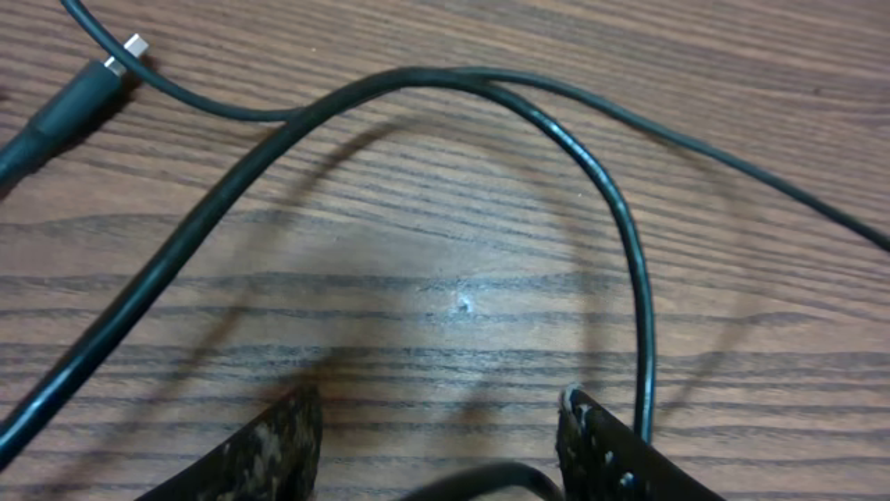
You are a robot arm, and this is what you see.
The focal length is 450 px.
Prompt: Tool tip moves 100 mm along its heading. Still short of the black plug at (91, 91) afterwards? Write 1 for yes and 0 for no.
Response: 0

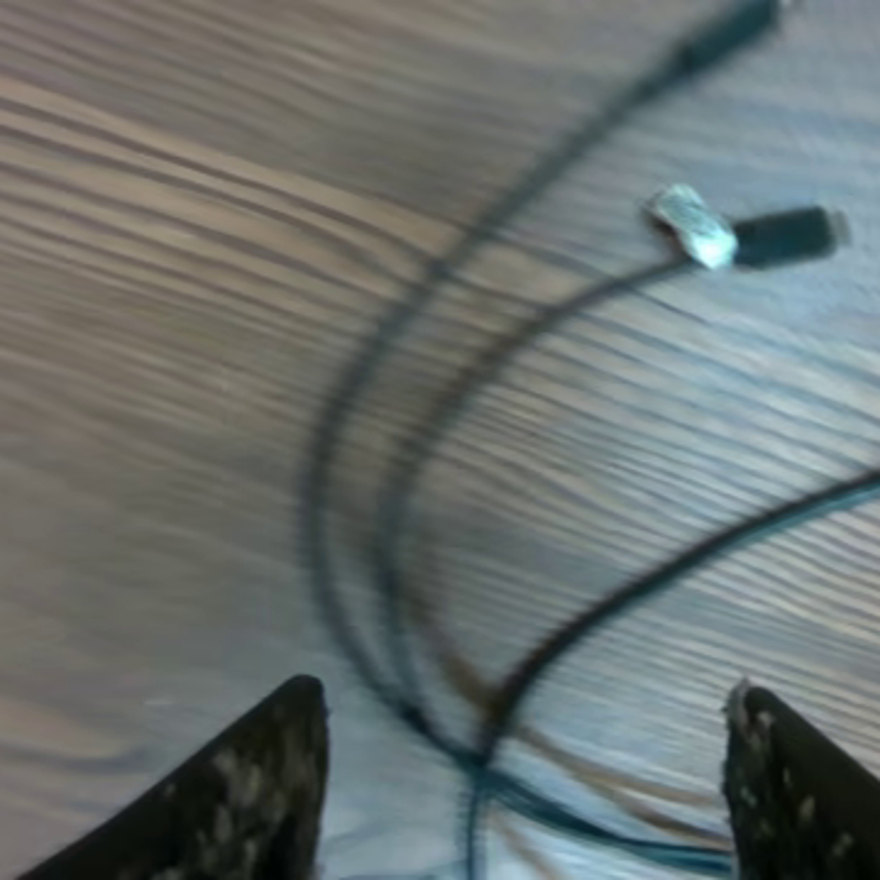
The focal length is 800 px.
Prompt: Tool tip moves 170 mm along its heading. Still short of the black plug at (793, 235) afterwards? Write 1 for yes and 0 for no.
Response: 0

